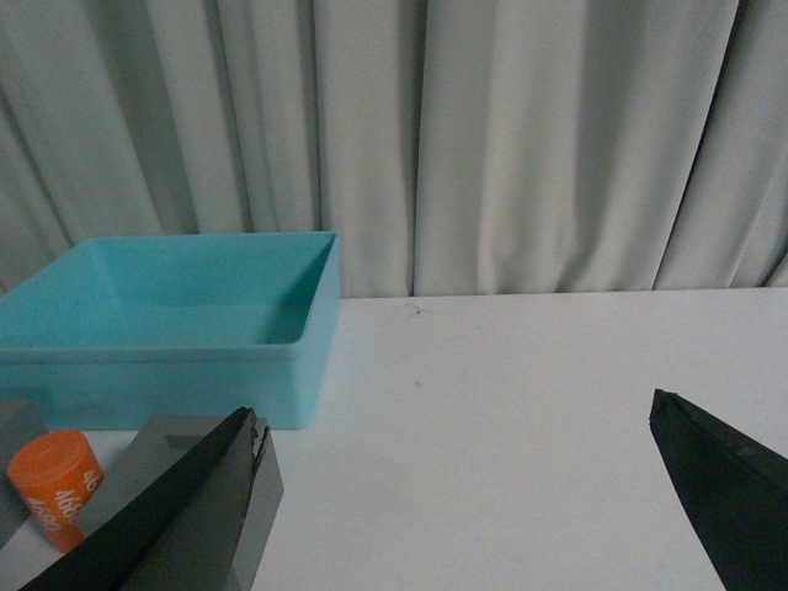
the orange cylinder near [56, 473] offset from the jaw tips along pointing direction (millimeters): 141
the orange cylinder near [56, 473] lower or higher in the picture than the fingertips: lower
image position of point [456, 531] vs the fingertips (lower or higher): lower
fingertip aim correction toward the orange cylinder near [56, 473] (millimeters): left: 229 / down: 185
